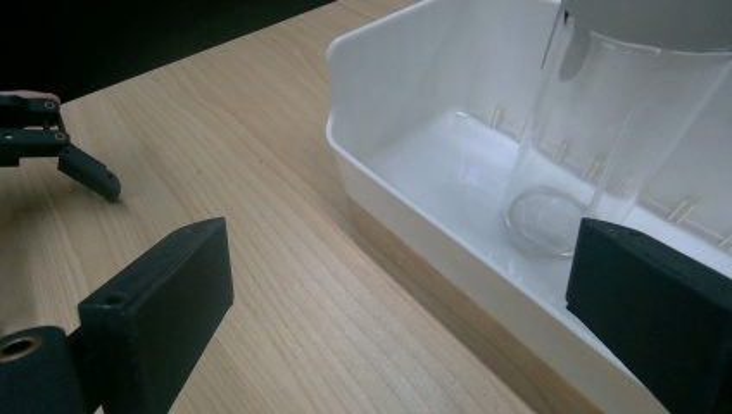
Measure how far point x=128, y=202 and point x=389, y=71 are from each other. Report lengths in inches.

Around 7.8 inches.

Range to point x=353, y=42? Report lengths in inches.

It's about 7.8 inches away.

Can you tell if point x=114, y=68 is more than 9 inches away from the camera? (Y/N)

Y.

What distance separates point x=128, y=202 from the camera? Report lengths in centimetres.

Roughly 25.8 centimetres.

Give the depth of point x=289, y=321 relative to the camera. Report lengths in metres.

It's roughly 0.192 metres from the lens.

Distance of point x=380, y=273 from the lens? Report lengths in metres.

Roughly 0.208 metres from the viewpoint.

